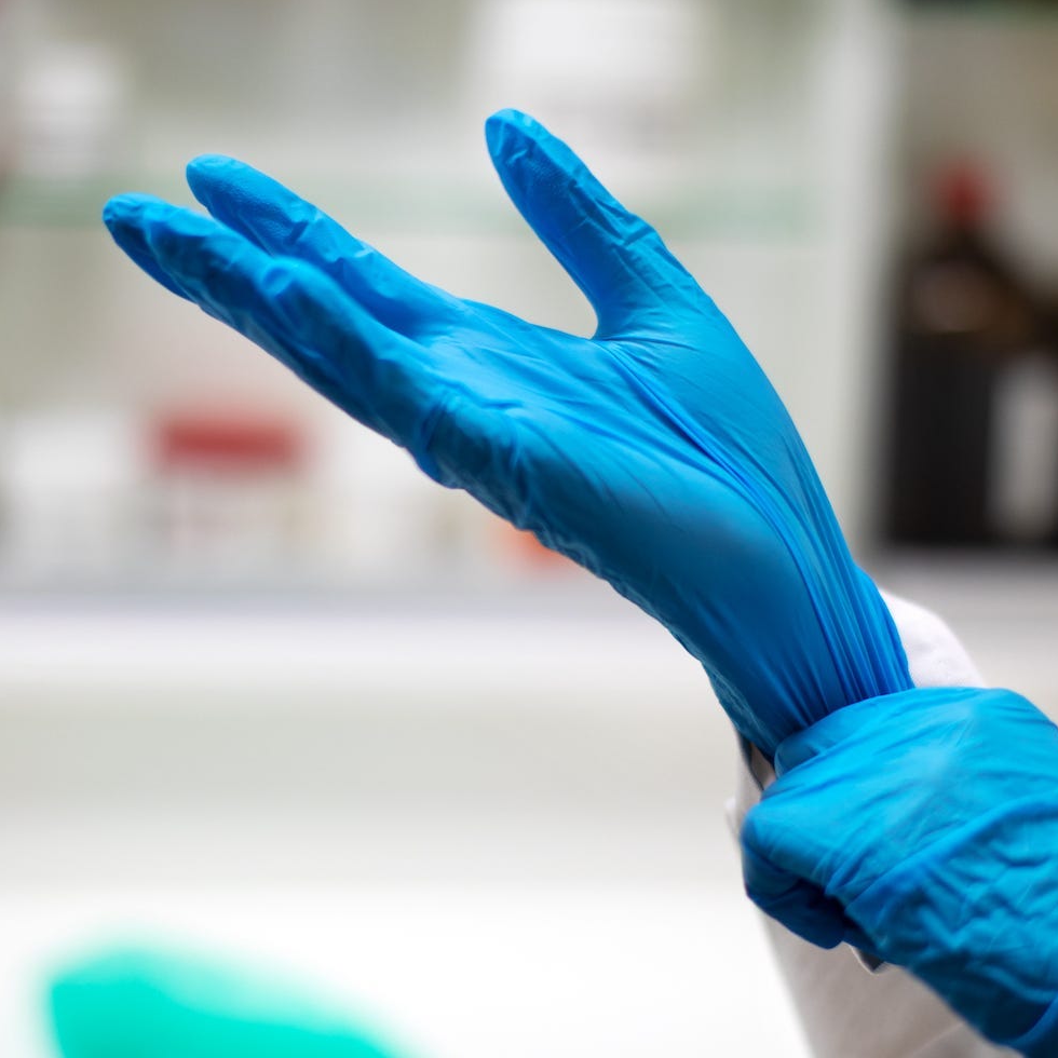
The distance from the camera to the blue nitrile glove at (564, 415) is 17.1 inches.
Measured in 3D, the distance from the blue nitrile glove at (564, 415) to the shelf at (335, 192) is 17.5 inches.
The depth of the shelf at (335, 192) is 33.1 inches.
The range from the camera to the surface at (234, 11) is 33.7 inches.
